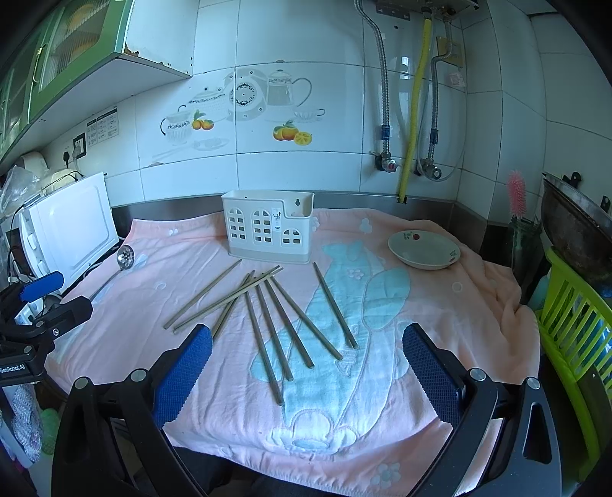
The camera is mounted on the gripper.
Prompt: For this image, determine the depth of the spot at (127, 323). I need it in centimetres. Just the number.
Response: 32.2

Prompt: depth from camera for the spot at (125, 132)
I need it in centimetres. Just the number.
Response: 48.6

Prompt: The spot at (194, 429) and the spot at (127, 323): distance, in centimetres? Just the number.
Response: 24.0

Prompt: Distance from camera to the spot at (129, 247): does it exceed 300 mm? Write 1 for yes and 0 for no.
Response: 1

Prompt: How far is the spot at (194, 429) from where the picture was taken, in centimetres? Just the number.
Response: 20.0

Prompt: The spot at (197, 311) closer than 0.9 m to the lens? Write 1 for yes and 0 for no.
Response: 1

